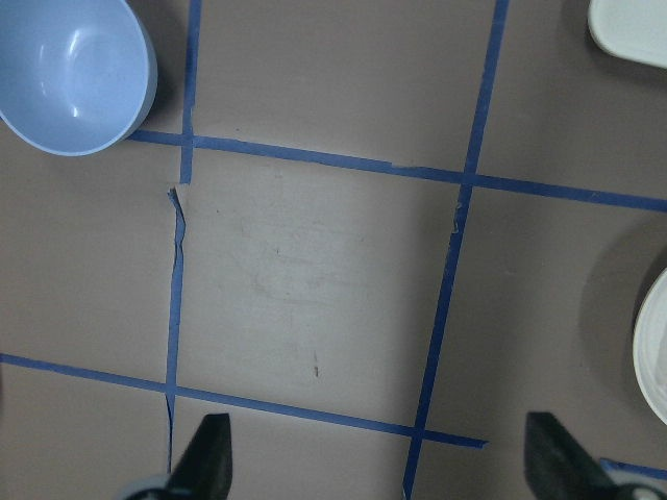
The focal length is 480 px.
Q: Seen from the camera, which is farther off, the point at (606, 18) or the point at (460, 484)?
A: The point at (460, 484).
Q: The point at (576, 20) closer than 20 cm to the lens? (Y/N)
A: N.
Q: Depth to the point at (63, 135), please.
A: 39.2 cm.
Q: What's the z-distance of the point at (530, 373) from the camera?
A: 43.1 cm.
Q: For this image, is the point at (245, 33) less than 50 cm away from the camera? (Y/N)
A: Y.
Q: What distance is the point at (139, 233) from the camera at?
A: 43.9 cm.
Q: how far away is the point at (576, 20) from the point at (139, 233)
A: 40.3 cm.
